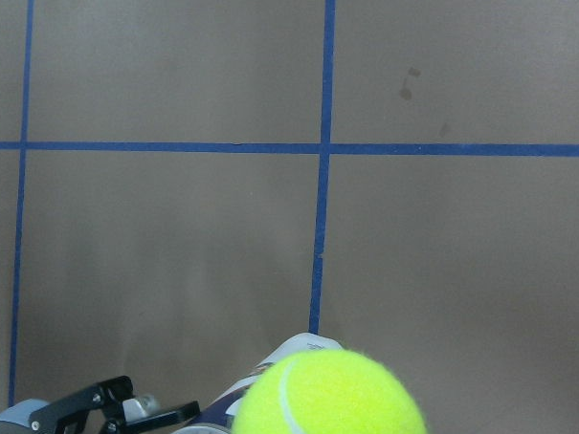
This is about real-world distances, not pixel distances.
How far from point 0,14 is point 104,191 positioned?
29.5 centimetres

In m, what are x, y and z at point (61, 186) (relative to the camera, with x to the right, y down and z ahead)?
(-0.279, -0.037, 0.543)

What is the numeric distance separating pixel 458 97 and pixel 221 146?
23.6 centimetres

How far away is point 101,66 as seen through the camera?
1.712 ft

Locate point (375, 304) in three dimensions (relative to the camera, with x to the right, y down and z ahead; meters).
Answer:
(0.080, 0.081, 0.407)

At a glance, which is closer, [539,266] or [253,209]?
[539,266]

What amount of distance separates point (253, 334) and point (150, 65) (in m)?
0.317

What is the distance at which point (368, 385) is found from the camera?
14.3cm

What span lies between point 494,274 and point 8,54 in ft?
2.081

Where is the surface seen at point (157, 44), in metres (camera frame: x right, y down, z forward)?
(-0.147, -0.193, 0.494)

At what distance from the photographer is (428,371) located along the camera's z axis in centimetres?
39.0

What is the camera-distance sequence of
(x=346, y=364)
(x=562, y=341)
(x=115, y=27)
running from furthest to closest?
(x=115, y=27) > (x=562, y=341) > (x=346, y=364)

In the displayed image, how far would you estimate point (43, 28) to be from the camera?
1.820 feet

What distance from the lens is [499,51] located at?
14.68 inches

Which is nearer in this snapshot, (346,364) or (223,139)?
(346,364)

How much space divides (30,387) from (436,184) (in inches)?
21.61

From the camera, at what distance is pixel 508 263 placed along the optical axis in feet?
1.211

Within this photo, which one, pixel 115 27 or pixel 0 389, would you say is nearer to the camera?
pixel 115 27

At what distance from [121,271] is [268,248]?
0.615 ft

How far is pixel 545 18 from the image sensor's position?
0.361m

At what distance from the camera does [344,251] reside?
1.372 ft

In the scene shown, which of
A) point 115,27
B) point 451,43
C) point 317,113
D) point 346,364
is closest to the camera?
point 346,364

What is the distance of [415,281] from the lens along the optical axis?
1.296 ft
